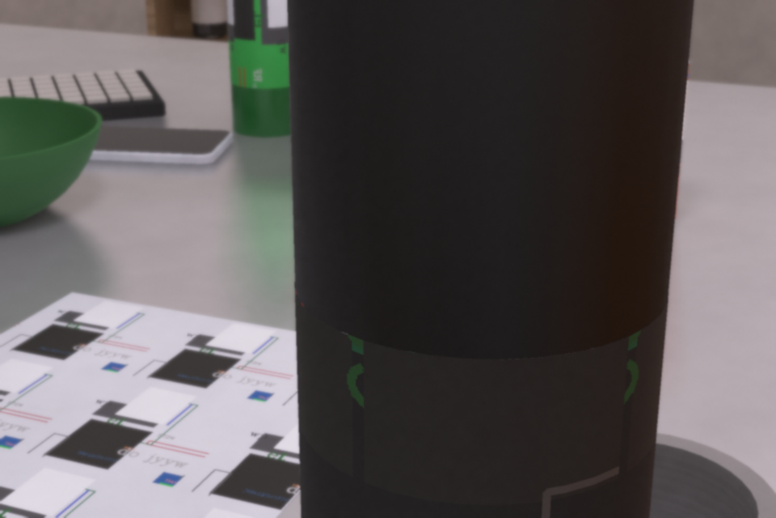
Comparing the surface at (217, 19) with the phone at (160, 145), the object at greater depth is the surface at (217, 19).
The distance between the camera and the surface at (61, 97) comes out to 107 centimetres.
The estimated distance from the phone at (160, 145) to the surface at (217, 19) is 161 centimetres.
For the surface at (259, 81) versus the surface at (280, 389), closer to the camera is the surface at (280, 389).
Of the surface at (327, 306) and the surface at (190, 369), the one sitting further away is the surface at (190, 369).
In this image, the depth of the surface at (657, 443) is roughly 44 centimetres.
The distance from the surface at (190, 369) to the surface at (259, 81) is 43 centimetres.
